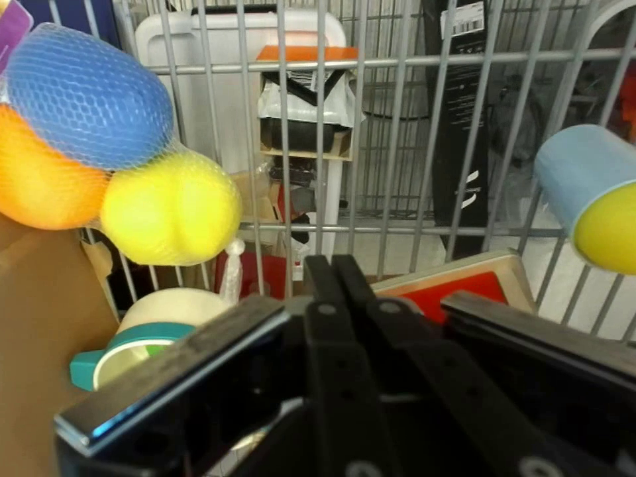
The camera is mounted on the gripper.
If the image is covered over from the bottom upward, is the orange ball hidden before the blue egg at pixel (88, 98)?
yes

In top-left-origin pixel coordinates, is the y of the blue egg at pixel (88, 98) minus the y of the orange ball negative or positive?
negative

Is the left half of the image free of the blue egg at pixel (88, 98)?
no

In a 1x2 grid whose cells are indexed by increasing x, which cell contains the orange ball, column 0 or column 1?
column 0

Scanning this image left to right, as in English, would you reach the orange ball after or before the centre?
before

